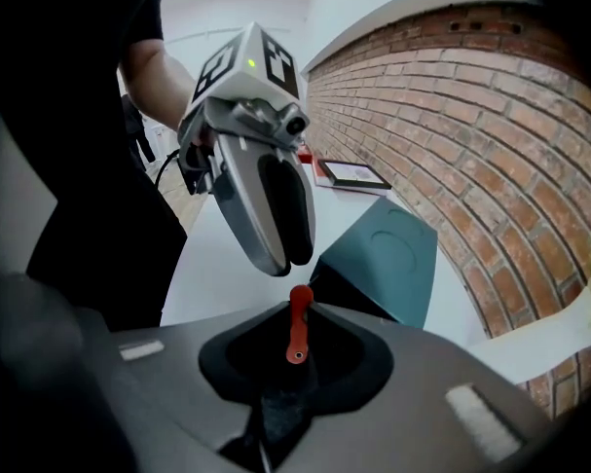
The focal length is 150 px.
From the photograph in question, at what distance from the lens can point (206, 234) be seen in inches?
10.00

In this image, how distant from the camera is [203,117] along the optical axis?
68 mm

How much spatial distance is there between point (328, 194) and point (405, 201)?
11.32 inches

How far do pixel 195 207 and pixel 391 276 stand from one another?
166.6 centimetres

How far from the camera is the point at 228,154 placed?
0.078 meters

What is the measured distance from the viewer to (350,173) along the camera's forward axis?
16.04 inches

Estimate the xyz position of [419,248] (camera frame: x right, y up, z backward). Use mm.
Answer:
(205, -22, -199)

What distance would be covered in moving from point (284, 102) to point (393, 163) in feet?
1.816

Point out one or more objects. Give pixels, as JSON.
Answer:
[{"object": "utility knife", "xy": [298, 329]}]

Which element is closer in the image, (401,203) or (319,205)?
(319,205)

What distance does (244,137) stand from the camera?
8.9cm

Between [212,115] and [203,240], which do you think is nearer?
[212,115]

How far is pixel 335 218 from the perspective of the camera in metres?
0.331

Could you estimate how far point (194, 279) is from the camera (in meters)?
0.197

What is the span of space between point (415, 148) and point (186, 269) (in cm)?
67.4

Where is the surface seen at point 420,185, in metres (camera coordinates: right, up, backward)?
(0.390, 0.158, -0.358)

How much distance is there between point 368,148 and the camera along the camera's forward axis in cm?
59.1

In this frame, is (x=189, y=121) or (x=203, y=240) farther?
(x=203, y=240)
